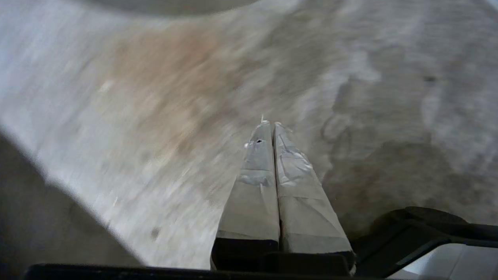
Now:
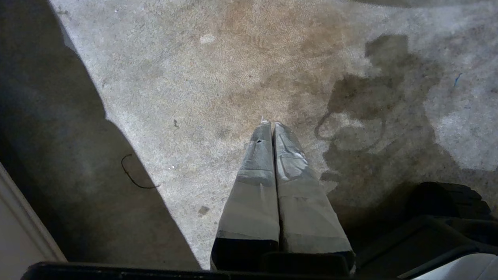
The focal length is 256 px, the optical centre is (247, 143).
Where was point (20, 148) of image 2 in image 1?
out of view
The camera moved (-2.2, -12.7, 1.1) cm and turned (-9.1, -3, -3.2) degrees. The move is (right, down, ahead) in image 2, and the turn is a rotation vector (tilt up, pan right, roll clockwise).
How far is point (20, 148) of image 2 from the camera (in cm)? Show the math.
Match in image 1: out of view, so can't triangulate
Depth by eye ~ 53.3 cm
